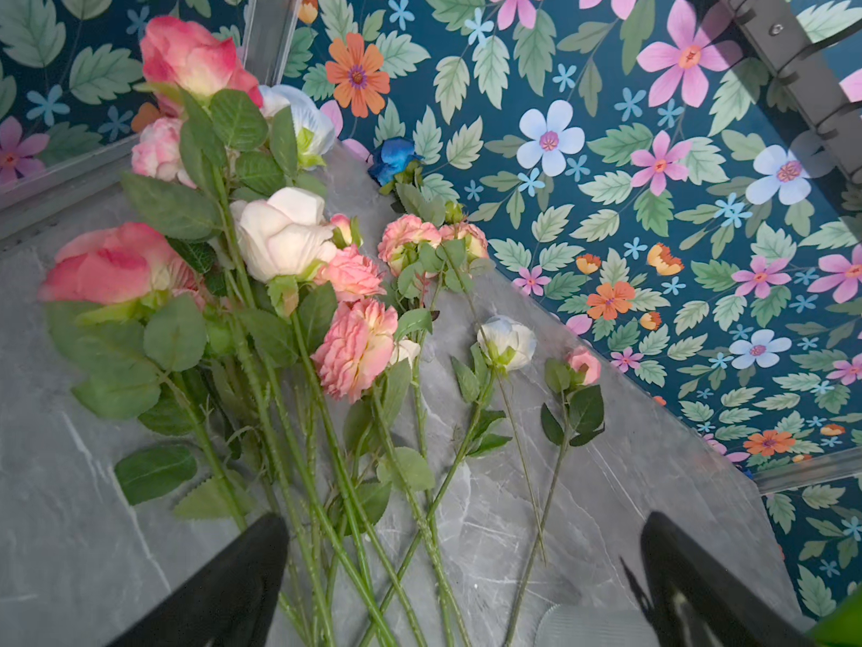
- After the wrist spins the camera half a turn around its viewing axis, where would the close pink rosebud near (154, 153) be relative to the pink rose near (352, 356): left or right?
- Right
- Which border of the image, right or left, is farther from the close pink rosebud?
- Right
